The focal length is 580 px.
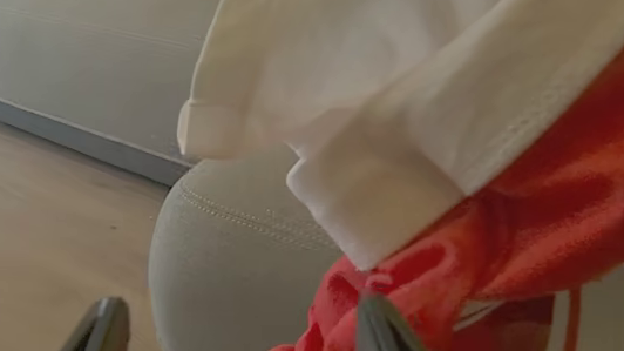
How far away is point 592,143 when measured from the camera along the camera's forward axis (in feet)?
0.424

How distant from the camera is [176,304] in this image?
0.588 m

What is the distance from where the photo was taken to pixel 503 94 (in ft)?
0.431

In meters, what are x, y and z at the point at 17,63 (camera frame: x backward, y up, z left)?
(-1.284, 0.255, 0.674)

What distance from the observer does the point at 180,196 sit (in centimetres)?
57.2

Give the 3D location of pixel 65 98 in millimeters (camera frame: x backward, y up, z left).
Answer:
(-1232, 169, 540)

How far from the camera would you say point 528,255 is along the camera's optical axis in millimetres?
133

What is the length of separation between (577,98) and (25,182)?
131.5 cm

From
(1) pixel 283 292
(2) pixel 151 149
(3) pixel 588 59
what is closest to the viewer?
(3) pixel 588 59

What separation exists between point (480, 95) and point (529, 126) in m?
0.012

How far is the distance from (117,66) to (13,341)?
55.2cm

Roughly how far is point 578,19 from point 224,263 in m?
0.446

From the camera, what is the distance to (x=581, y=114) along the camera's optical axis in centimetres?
13.1

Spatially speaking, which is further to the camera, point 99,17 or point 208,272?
point 99,17

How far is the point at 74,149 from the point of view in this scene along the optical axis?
1.352m

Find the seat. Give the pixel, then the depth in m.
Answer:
(241, 272), 0.526 m

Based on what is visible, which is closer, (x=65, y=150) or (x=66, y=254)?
(x=66, y=254)

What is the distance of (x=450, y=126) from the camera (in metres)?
0.136
